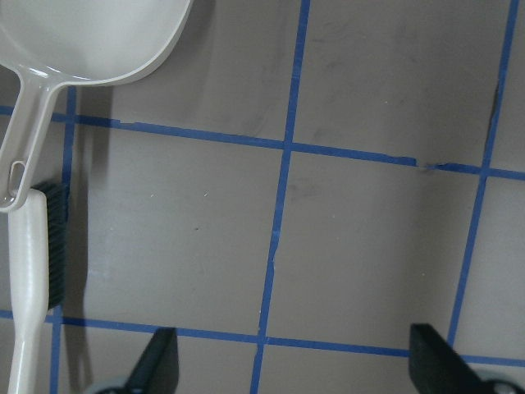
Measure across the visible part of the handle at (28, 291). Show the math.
Actual size ≈ 3.6 cm
Edges: (11, 291), (47, 291)
Apparent size = 47 - 11 = 36 px
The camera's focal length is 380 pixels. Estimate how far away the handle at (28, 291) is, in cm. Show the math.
Depth = focal length · actual size / apparent size = 380 · 3.6 / 36 = 38.0 cm
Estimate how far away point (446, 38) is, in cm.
42.8
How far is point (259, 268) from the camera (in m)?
0.453
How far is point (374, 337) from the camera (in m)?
0.471
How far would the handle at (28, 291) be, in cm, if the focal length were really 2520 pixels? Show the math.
Depth = focal length · actual size / apparent size = 2520 · 3.6 / 36 = 252.0 cm
